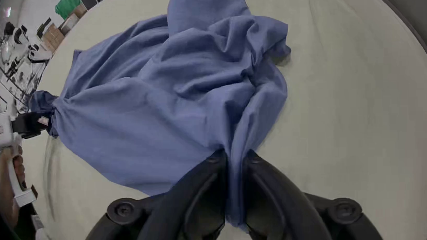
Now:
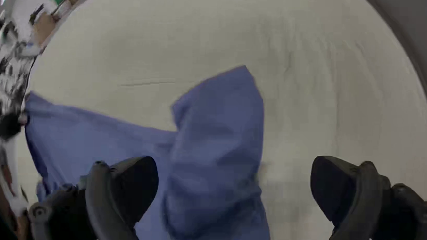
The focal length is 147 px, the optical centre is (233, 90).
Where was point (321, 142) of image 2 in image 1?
[299, 21]
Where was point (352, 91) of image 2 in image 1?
[321, 5]
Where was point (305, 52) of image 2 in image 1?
out of view
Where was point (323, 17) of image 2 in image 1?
out of view
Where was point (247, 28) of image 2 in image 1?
out of view
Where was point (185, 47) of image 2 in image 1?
out of view
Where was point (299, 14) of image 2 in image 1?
out of view
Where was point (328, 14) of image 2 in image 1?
out of view
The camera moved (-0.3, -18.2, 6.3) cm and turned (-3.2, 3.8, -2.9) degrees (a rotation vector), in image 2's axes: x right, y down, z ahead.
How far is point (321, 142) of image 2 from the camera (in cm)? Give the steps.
Same point in image 1: (299, 21)
Lens distortion: too large to triangulate
Estimated depth ≈ 14.8 cm
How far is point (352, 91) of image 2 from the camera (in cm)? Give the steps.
Same point in image 1: (321, 5)
Lens distortion: too large to triangulate
Estimated depth ≈ 17.5 cm
